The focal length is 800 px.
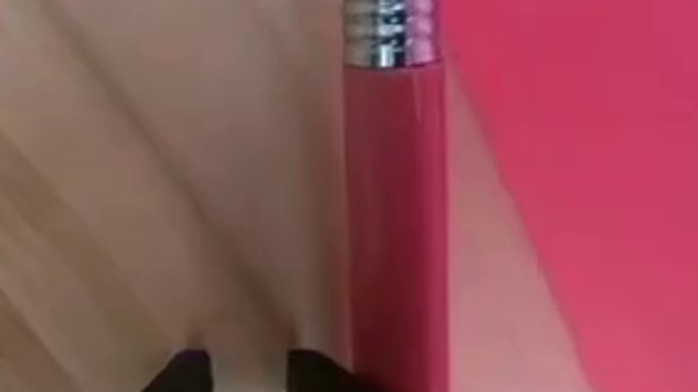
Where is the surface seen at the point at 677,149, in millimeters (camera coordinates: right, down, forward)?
(44, -6, 121)

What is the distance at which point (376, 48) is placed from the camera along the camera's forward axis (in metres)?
0.096

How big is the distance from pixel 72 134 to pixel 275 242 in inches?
1.15

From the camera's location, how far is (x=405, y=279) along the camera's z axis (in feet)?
0.336

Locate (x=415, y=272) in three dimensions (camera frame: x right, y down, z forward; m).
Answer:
(0.008, 0.010, 0.103)

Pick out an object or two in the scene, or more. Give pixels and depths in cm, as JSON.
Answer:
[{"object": "red-handled utensil", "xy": [398, 218], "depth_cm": 10.0}]

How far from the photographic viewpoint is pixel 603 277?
123 mm

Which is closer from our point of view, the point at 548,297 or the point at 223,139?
the point at 223,139

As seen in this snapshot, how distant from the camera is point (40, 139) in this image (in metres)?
0.089

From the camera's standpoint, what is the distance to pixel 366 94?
9.7 cm

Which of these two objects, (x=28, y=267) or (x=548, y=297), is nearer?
(x=28, y=267)

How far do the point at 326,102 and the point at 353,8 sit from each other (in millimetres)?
12

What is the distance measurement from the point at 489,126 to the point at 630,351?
4.4cm

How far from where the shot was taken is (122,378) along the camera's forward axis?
0.329 feet

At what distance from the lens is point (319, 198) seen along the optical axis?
104 millimetres

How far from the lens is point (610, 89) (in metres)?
0.115

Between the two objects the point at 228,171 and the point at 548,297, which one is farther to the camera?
the point at 548,297
